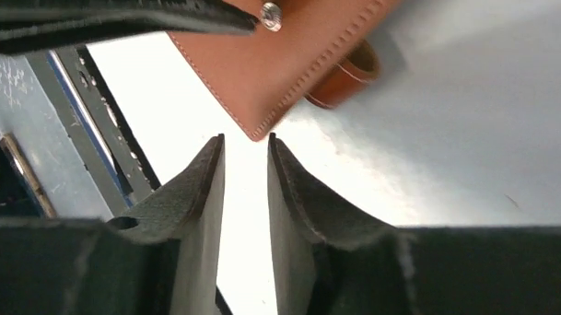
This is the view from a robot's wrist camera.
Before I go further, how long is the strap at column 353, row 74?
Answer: about 2.5 centimetres
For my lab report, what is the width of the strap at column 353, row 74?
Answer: about 1.1 centimetres
